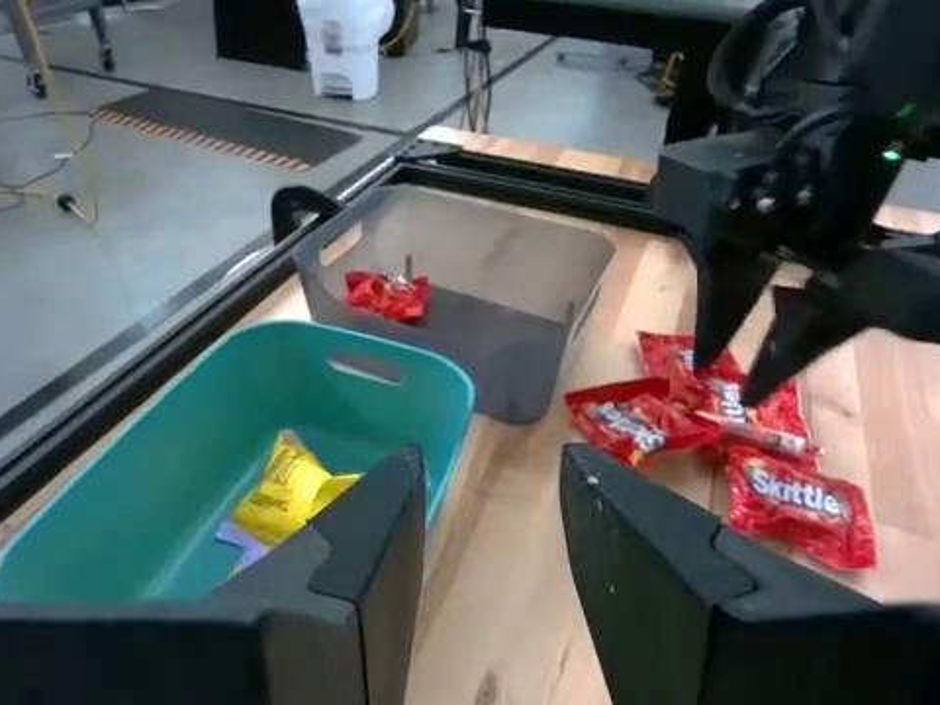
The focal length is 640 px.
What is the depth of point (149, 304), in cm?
200.1
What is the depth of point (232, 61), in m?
4.148
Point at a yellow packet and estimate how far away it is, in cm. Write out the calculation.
Pixel: (298, 488)
Edges: (262, 542), (317, 458)
Size in pixels = sqrt((317 - 262)^2 + (542 - 458)^2) = 100 px
Actual size ≈ 5.1 cm
Distance = focal length * actual size / size in pixels = 640 * 5.1 / 100 = 32.6 cm
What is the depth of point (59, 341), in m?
1.849
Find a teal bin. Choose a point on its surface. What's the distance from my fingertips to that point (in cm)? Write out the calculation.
Where the fingertips would meet: pixel (495, 470), depth ≈ 11.0 cm
Teal bin: pixel (120, 545), depth ≈ 29.7 cm
Forward = object depth - fingertip depth = 29.7 - 11.0 = 18.7 cm
Right of the fingertips ≈ -15.9 cm
Down from the fingertips ≈ 6.9 cm
Distance = sqrt(forward^2 + right^2 + down^2) = sqrt(18.7^2 + (-15.9)^2 + 6.9^2) = 25.5 cm
